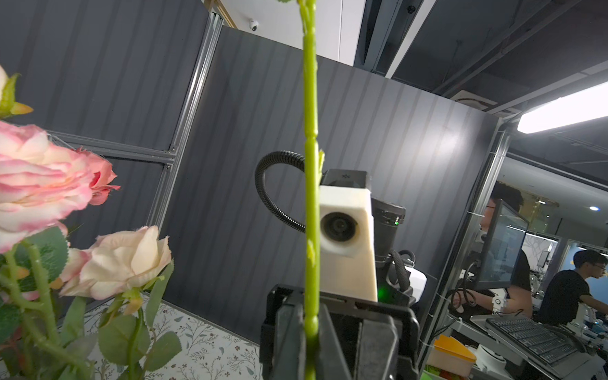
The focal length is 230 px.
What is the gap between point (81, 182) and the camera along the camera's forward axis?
0.13 m

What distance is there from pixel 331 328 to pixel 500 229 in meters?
0.73

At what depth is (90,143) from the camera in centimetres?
53.8

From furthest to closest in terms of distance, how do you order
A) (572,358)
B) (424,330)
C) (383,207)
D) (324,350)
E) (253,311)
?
(253,311), (424,330), (572,358), (383,207), (324,350)

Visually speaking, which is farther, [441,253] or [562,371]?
[441,253]

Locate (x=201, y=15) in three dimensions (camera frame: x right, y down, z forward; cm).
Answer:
(-33.0, -53.0, 74.0)

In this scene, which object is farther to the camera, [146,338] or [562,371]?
[562,371]

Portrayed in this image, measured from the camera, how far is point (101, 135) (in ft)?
1.86

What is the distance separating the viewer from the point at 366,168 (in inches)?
30.07

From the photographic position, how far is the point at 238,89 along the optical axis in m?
0.80

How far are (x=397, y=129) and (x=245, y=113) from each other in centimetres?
51.8

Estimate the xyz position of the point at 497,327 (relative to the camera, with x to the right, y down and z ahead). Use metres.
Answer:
(0.477, 0.316, 0.562)

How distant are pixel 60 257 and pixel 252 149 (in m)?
0.66

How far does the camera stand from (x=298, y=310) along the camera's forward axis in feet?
0.30

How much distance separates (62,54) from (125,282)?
1.640ft

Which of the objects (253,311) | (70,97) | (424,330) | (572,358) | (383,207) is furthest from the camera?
(253,311)

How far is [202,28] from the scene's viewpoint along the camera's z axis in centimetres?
77.0

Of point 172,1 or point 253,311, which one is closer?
point 172,1

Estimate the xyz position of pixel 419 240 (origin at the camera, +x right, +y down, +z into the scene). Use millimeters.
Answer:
(381, 155, 755)

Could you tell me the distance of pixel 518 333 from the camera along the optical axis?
0.56 m

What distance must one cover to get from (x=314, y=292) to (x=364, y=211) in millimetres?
50

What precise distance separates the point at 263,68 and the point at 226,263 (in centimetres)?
65.7

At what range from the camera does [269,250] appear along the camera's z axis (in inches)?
32.18
